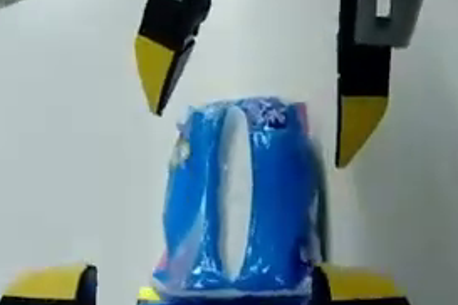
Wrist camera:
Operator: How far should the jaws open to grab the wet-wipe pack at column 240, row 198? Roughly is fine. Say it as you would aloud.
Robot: three inches
